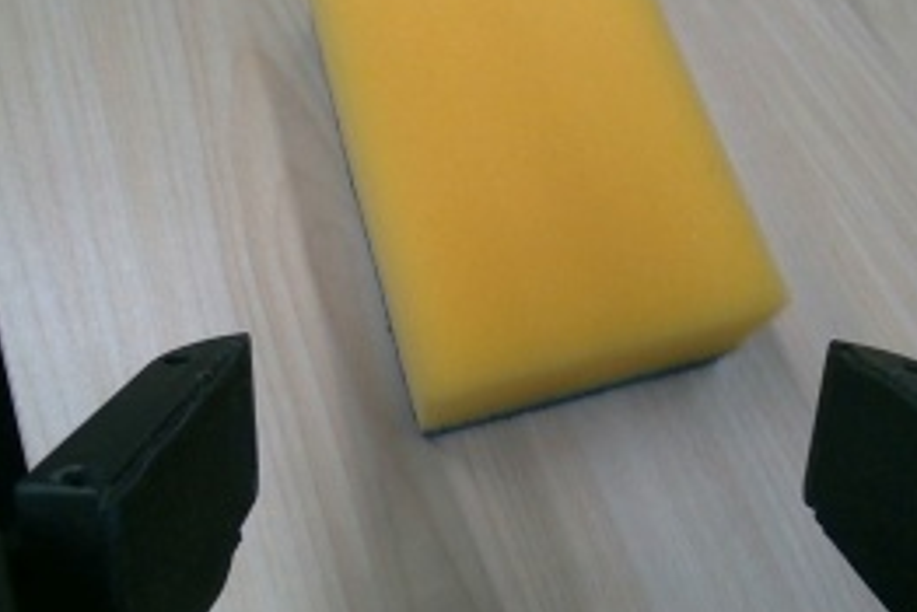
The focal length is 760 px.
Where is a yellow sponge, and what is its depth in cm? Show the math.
Pixel: (575, 264)
Endpoints: (355, 175), (690, 86)
Size in the image = √((690 - 355)² + (175 - 86)²) = 347 px
Real size ≈ 6.8 cm
Distance = focal length · real size / size in the image = 760 · 6.8 / 347 = 14.9 cm
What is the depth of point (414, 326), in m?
0.133
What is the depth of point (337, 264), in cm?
17.0
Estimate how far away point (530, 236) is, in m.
0.137
